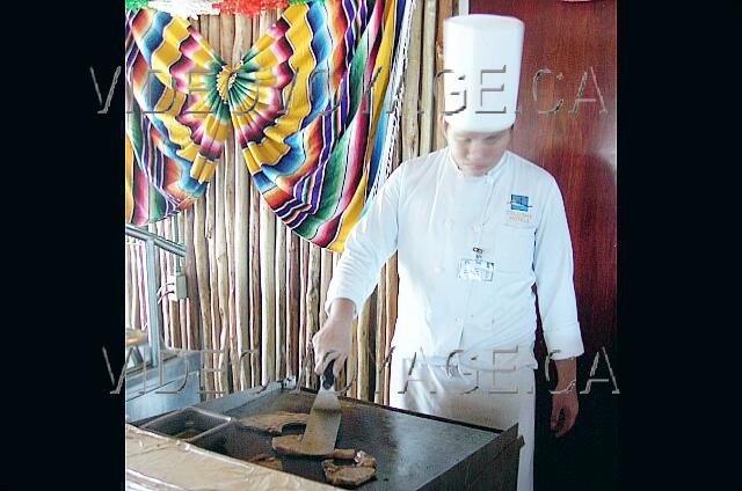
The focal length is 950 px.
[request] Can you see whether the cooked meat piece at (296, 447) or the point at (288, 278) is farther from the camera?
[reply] the point at (288, 278)
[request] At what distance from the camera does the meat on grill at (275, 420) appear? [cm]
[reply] 233.4 cm
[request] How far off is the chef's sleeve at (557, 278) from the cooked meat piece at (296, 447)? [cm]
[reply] 77.0 cm
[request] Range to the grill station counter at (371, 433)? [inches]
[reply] 90.2 in
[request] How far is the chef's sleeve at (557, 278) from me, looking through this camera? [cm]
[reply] 238.8 cm
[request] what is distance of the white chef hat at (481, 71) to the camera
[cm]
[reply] 229.2 cm
